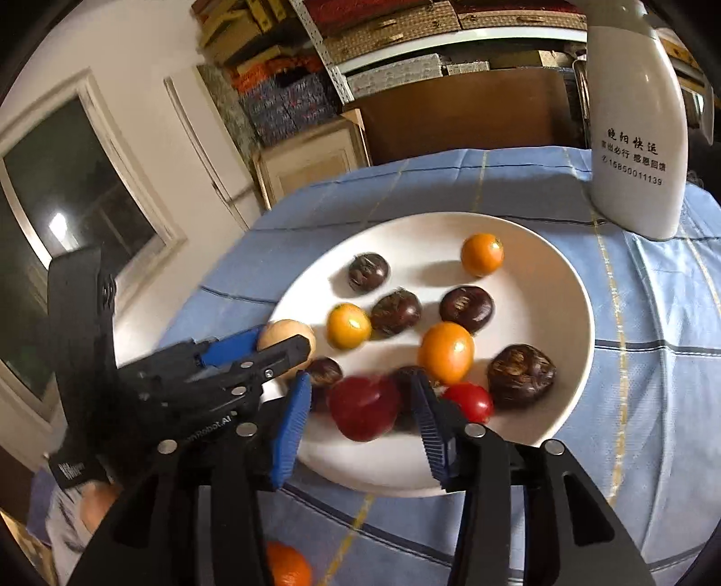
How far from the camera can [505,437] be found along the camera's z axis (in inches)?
5.01

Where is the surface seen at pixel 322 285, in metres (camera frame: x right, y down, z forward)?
(-0.040, -0.021, 0.275)

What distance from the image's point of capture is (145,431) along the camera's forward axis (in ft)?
0.257

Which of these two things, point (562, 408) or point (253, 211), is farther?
point (253, 211)

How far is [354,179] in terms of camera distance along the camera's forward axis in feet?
1.756

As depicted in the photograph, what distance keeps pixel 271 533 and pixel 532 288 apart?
0.901 feet

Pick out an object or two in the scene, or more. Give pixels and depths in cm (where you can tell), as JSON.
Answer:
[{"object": "red tomato", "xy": [469, 401], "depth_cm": 13.6}, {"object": "white plate", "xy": [581, 316], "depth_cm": 13.9}, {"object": "dark red fruit", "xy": [365, 408], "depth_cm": 13.6}, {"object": "tall white jug", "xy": [636, 135]}]

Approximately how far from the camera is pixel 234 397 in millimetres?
106

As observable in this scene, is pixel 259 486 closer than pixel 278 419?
Yes

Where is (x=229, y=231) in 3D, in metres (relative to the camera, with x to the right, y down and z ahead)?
(-0.692, -0.390, 1.282)

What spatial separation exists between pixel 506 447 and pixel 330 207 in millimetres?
476

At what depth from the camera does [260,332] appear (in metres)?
0.197

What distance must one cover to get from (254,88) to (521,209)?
1474mm

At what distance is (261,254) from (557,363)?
1.459ft

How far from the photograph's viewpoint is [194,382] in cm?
11.8

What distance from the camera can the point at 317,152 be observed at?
3.582 ft

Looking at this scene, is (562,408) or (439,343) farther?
(439,343)

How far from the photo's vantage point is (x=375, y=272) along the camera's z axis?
0.251m
